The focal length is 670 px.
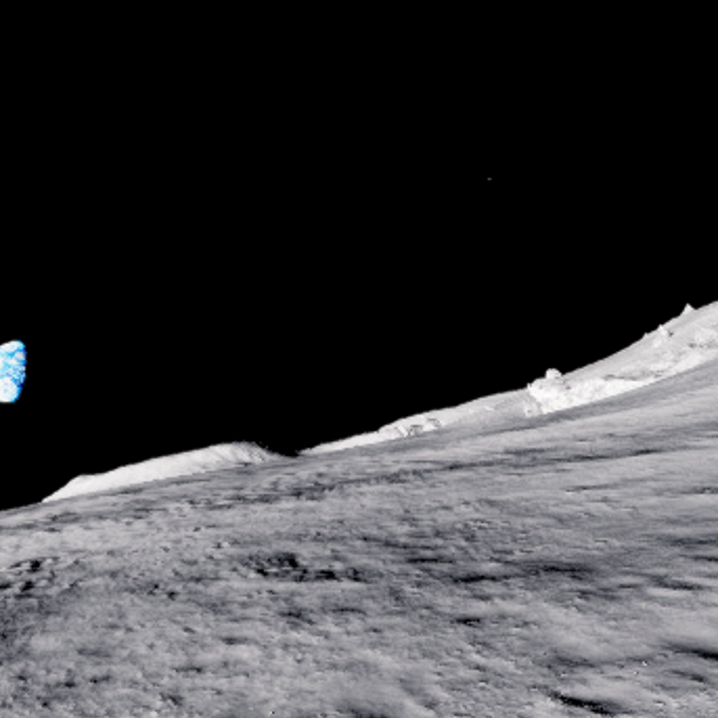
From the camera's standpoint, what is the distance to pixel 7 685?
10180mm

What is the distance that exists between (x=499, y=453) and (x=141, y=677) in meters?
24.6

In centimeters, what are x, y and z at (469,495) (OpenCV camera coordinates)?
(360, 446, 2165)

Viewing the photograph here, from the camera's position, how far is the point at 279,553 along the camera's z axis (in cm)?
1702

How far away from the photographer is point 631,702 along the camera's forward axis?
7.09 meters

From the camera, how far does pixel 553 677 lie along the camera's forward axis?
26.0 feet

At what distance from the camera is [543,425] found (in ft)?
145

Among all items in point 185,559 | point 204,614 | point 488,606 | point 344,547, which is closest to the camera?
point 488,606

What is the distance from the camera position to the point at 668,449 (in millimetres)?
24478

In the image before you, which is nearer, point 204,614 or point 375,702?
point 375,702

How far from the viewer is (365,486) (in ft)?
92.4

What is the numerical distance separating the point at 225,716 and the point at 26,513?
50.2 m

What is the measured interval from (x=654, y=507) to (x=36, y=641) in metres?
13.6

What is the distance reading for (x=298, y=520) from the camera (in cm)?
2202

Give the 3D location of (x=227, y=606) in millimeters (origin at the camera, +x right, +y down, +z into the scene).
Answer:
(-2503, 4754, 12879)

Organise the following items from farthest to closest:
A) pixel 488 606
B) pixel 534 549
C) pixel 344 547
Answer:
1. pixel 344 547
2. pixel 534 549
3. pixel 488 606

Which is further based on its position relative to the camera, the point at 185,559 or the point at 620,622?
the point at 185,559

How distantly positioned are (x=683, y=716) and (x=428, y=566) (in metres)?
7.28

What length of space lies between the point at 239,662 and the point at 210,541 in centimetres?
1125

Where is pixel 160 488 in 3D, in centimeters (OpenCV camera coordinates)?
(-1588, 1057, 5403)

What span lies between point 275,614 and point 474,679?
474 cm

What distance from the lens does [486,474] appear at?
25.8 meters

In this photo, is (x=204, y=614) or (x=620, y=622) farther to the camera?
(x=204, y=614)
